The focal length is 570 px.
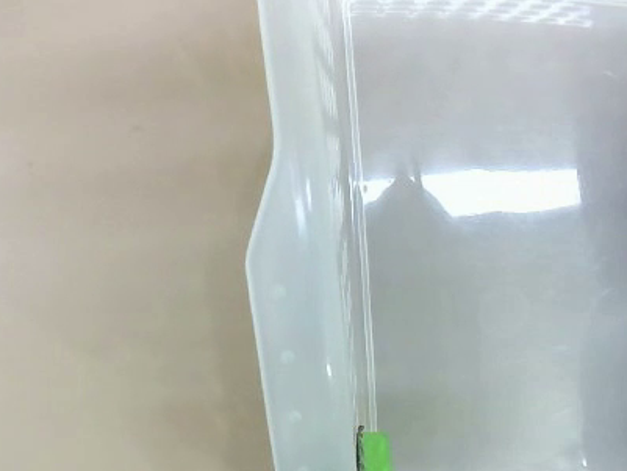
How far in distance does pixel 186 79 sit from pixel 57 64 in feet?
0.131

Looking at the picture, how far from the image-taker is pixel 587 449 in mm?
175

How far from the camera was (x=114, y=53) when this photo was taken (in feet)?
0.502

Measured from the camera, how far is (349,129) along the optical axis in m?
0.157

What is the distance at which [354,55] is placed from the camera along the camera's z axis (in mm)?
154

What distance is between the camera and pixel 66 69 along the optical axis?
0.152 m

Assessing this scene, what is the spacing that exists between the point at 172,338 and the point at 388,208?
0.246 ft

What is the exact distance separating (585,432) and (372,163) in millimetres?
119

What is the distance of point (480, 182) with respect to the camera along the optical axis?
6.29 inches

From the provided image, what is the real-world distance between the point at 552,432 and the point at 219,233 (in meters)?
0.128

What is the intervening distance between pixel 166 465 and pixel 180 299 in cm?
5.8

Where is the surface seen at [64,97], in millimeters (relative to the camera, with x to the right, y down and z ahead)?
(-72, -42, 153)

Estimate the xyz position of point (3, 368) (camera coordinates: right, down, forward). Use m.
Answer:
(-0.101, 0.041, 0.161)

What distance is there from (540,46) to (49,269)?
0.161m

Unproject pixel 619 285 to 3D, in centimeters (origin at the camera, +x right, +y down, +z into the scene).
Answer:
(10.0, 1.4, 16.6)

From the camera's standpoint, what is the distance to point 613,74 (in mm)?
156

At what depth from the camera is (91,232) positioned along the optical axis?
0.159 meters

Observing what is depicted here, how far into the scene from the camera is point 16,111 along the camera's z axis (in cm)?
15.1
